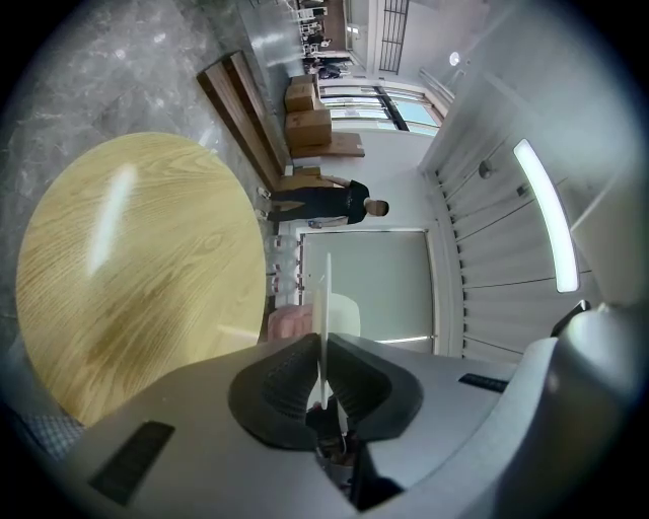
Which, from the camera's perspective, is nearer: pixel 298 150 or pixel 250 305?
pixel 250 305

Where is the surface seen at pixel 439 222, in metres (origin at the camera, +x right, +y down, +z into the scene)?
(1.819, -0.571, 1.977)

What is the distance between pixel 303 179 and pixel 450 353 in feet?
11.35

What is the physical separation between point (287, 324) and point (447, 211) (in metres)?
2.79

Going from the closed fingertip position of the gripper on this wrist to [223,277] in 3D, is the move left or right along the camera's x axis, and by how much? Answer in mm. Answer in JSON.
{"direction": "left", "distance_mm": 237}

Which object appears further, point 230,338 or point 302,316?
point 302,316

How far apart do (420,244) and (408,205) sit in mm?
655

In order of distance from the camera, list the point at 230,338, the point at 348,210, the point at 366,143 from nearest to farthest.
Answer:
the point at 230,338
the point at 348,210
the point at 366,143

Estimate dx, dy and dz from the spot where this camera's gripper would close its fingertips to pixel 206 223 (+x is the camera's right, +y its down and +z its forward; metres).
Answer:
(-0.239, -0.126, 0.152)

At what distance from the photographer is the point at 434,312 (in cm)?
190.4

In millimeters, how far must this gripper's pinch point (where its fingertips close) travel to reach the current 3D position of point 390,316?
2271

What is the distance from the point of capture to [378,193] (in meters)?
2.23

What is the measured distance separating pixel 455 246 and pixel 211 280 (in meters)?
2.72

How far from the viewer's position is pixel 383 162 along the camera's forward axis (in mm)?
2328

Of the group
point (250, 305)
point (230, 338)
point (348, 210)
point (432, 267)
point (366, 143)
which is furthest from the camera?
point (366, 143)

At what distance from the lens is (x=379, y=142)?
7.974 feet

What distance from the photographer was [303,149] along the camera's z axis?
2.20 meters

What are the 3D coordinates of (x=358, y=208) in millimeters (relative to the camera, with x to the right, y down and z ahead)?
(418, -579, 1648)

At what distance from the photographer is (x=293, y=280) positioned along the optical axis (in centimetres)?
191.2

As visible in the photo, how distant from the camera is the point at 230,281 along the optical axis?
1.145ft

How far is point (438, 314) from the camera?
1.84 m

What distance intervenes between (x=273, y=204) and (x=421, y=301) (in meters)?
2.69

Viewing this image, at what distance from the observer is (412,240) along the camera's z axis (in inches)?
86.56

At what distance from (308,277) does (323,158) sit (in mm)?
2068

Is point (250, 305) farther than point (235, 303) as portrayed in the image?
Yes

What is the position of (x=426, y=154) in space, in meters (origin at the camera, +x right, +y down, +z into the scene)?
(1.752, -1.756, 1.955)

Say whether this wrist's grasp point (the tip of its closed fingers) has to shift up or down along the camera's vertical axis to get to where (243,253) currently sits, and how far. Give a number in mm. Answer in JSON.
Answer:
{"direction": "up", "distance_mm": 70}
